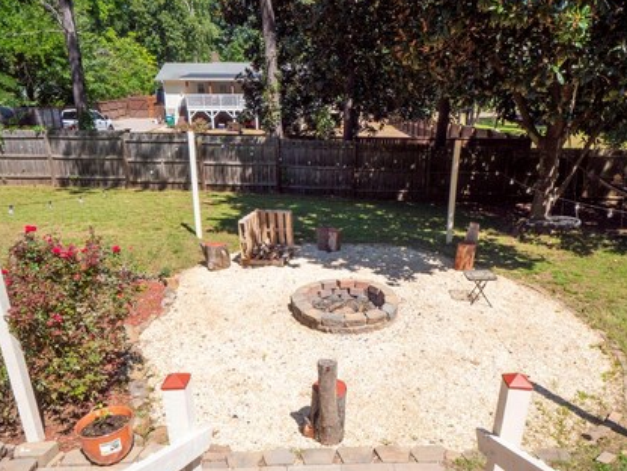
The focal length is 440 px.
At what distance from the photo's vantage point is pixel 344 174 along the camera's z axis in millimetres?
13042

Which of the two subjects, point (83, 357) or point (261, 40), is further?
point (261, 40)

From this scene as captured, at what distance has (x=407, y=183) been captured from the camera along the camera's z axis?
12835 mm

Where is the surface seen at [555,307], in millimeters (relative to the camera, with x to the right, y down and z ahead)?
(3671, 1093, 6480)

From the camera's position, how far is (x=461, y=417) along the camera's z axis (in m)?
4.28

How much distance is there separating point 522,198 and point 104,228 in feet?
36.2

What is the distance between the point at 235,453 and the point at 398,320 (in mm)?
3052

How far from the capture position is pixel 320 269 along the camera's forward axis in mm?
7845

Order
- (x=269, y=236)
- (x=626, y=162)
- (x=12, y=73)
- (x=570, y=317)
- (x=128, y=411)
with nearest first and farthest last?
(x=128, y=411)
(x=570, y=317)
(x=269, y=236)
(x=626, y=162)
(x=12, y=73)

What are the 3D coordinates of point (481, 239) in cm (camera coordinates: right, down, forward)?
(371, 11, 961)

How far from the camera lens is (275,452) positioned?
3801 millimetres

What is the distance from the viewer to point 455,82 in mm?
7933

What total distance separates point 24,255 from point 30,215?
26.2 ft

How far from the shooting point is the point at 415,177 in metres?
12.8

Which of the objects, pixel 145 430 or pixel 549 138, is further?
pixel 549 138

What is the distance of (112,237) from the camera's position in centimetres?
945

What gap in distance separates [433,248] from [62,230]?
7866 mm

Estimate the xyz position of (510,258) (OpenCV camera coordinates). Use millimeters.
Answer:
(3846, 473, 8456)

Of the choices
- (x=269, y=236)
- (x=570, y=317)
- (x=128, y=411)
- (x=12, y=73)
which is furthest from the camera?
(x=12, y=73)

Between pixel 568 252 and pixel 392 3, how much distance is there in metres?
5.94

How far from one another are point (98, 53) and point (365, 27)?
2782 cm

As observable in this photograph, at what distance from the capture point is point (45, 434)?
401 centimetres
